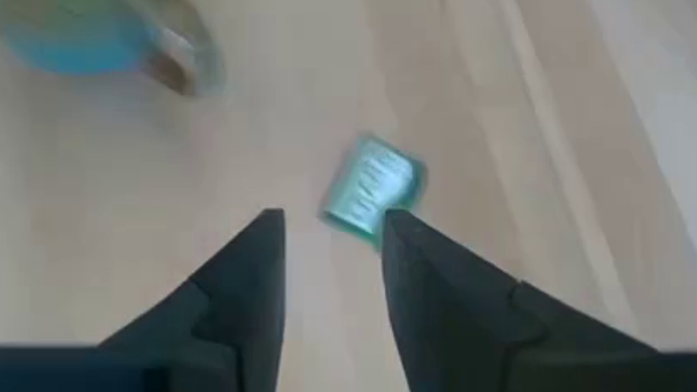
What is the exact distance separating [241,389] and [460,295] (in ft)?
0.10

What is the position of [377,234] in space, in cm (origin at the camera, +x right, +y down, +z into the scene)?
(1.3, 1.8, 27.7)

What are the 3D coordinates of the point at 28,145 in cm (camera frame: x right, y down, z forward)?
(-15.7, -2.4, 25.2)

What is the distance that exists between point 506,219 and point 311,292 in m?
0.11

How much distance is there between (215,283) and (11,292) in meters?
0.21

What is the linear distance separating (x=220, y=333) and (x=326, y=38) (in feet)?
0.88

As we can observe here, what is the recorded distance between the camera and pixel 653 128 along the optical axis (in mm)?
338

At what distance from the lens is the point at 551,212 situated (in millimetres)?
306

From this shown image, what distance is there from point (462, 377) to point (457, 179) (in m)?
0.23

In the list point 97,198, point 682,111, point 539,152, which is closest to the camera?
point 97,198

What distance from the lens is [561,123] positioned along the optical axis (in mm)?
325

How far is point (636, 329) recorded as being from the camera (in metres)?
0.29

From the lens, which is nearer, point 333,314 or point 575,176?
point 333,314

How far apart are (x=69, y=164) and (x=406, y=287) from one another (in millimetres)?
218

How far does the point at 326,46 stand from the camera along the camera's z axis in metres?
0.31

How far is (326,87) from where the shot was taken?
0.982ft

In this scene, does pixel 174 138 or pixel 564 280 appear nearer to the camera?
pixel 174 138

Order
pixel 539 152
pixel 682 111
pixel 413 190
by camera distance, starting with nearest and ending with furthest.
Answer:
pixel 413 190 < pixel 539 152 < pixel 682 111

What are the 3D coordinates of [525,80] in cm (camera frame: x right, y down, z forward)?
(10.1, -6.7, 33.0)

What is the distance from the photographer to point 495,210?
0.981 ft

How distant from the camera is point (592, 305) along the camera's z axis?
0.29 meters

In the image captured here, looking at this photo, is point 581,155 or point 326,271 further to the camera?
point 581,155

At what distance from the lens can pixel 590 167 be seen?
32.0 centimetres
